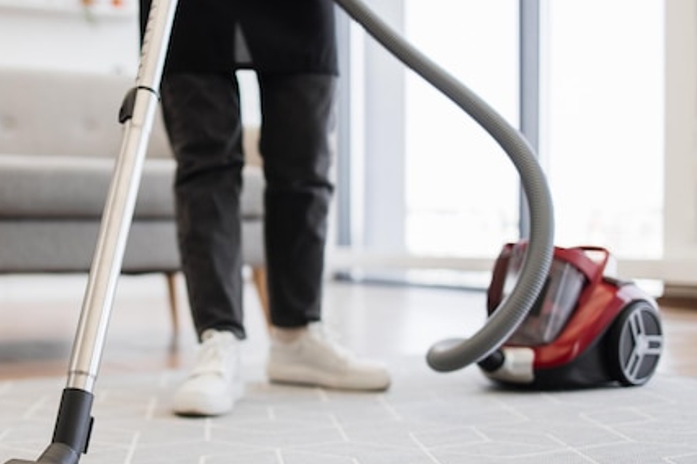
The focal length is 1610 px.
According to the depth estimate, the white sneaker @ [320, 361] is 3.15 meters from the camera.
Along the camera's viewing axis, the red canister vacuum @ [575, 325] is 3.05 meters out.
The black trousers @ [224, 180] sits 3.03 meters from the camera.
